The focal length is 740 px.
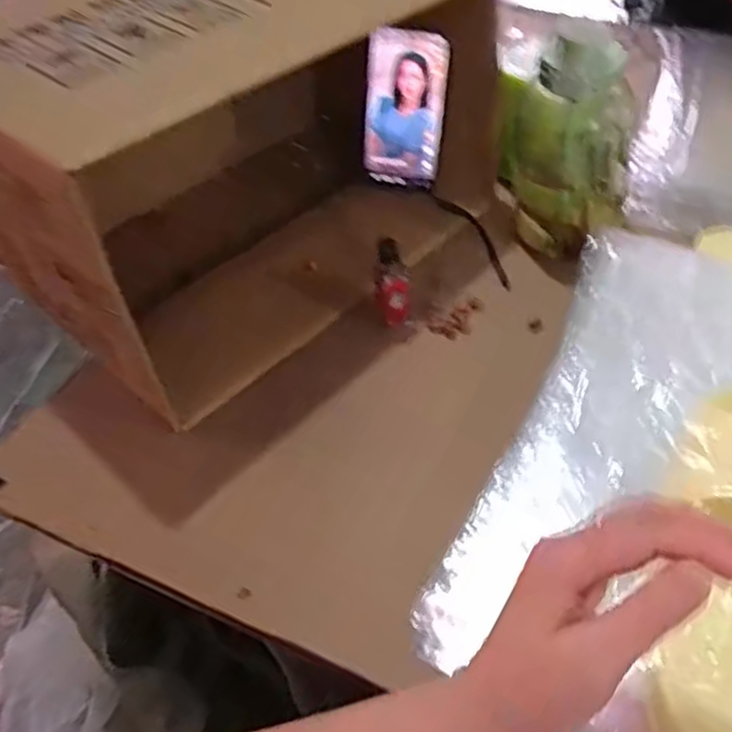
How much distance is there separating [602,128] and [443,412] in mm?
279

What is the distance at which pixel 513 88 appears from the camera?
0.66 metres

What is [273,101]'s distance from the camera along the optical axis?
2.564 feet

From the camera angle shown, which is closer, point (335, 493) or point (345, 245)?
point (335, 493)

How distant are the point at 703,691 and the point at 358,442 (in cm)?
29.7

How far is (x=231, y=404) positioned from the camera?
0.64 meters

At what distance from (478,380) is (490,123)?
10.20 inches

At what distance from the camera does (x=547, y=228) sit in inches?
27.80

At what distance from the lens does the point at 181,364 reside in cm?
63.1

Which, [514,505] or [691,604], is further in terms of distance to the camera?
[514,505]

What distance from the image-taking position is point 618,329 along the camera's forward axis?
0.57 metres

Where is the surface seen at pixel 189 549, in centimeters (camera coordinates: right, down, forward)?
(-11.8, 12.6, 55.0)

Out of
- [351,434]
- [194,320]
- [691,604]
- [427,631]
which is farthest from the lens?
[194,320]

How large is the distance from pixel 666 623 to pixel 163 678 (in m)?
0.78

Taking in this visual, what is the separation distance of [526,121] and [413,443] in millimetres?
315

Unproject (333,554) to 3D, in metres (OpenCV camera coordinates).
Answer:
(-0.021, 0.136, 0.561)

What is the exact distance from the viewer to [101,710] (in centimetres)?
113.1

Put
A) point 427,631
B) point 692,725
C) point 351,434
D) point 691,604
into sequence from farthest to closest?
point 351,434 > point 427,631 > point 692,725 > point 691,604

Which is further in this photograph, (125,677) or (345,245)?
(125,677)

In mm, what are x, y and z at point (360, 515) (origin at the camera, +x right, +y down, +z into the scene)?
(-1, 111, 572)

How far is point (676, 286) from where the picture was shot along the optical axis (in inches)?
23.70

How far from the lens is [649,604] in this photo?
0.931 ft

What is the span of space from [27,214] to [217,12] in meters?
0.20
